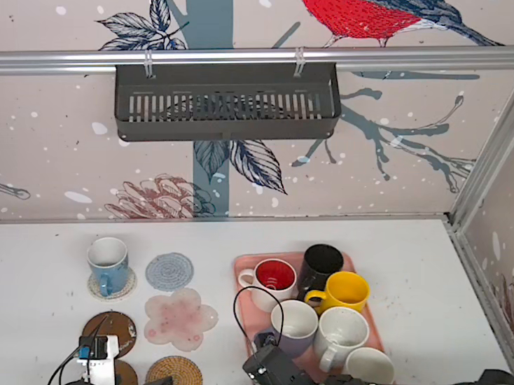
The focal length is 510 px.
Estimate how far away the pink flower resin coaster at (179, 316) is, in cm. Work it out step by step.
Opposite edges: (145, 308), (213, 325)
Real size ~ 14.8 cm
Apparent size = sqrt((213 - 145)**2 + (325 - 308)**2) = 70 px
Depth = focal length * real size / apparent size = 510 * 14.8 / 70 = 107.8 cm
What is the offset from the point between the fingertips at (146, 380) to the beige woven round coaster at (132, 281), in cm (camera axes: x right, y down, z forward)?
-5.9, -13.7, 34.9
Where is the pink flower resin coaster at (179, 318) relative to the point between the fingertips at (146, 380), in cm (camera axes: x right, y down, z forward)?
4.5, -6.2, 28.3
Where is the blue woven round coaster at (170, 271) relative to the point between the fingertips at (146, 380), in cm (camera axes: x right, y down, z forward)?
2.3, -16.0, 35.7
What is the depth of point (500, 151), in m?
1.10
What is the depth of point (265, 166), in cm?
118.1
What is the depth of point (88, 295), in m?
1.10
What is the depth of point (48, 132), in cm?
109.9
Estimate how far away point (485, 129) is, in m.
1.08
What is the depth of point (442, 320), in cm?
106.1
